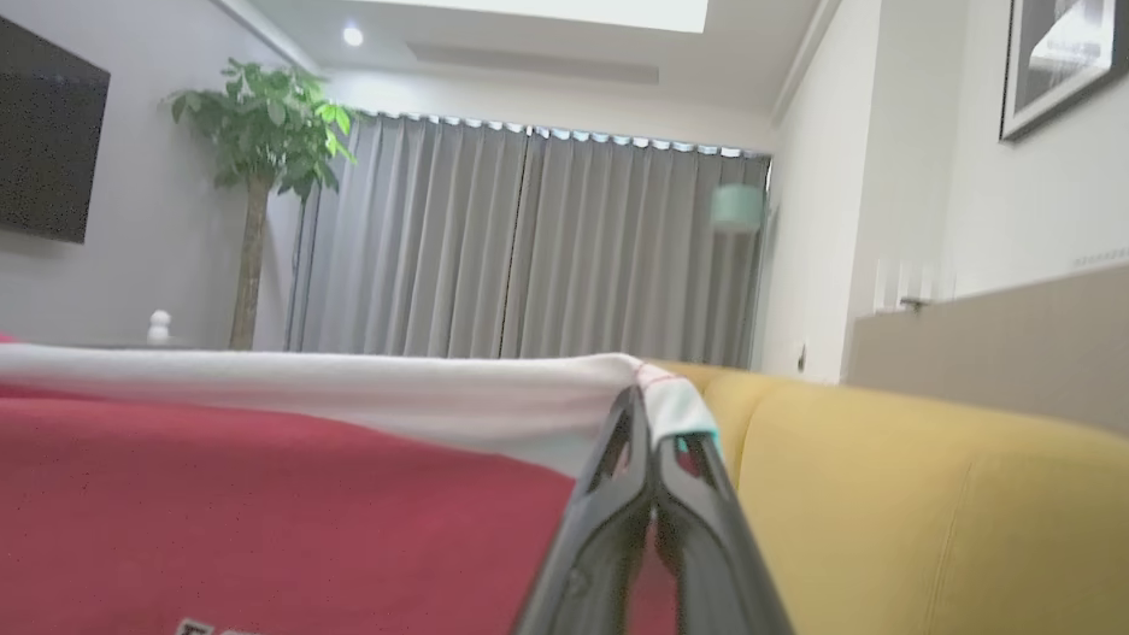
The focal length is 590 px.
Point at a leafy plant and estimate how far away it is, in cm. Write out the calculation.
Pixel: (276, 128)
Endpoints: (253, 183), (271, 70)
Size in the image = √((271 - 253)² + (183 - 70)²) = 114 px
Physical size ≈ 58.2 cm
Distance = focal length × physical size / size in the image = 590 × 58.2 / 114 = 301.2 cm
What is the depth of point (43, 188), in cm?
211.7
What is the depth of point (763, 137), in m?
3.82
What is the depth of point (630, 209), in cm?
382.9
